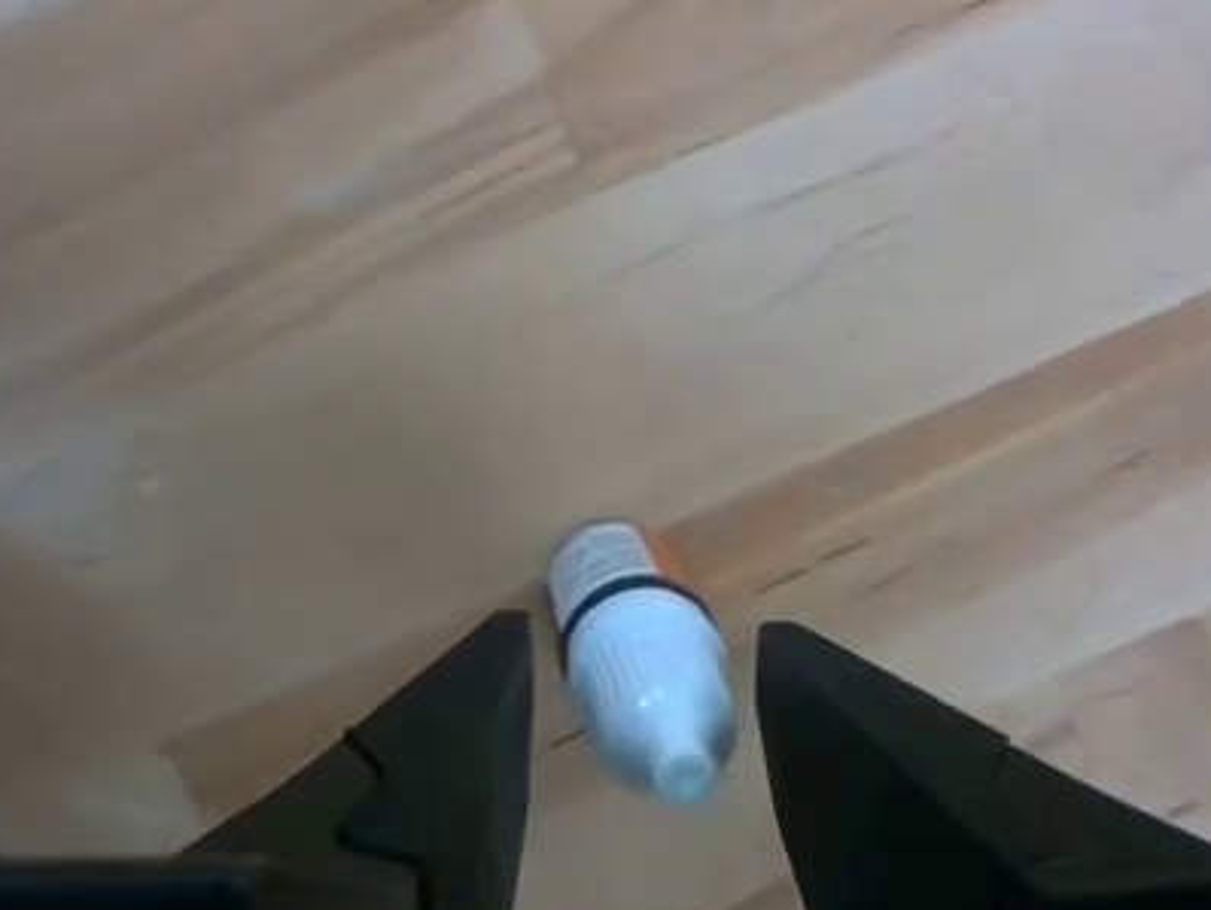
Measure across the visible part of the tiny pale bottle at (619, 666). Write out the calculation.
Physical span ≈ 1.7 cm
Edge pixels: (563, 678), (724, 646)
Apparent span = sqrt((724 - 563)^2 + (678 - 646)^2) = 164 px
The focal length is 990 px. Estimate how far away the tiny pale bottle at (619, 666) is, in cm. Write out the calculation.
Depth = focal length * physical span / apparent span = 990 * 1.7 / 164 = 10.3 cm
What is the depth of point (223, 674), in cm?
13.5
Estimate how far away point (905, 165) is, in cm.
12.3
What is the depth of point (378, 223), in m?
0.120
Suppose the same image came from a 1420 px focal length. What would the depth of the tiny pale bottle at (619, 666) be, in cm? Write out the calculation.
Depth = focal length * physical span / apparent span = 1420 * 1.7 / 164 = 14.7 cm
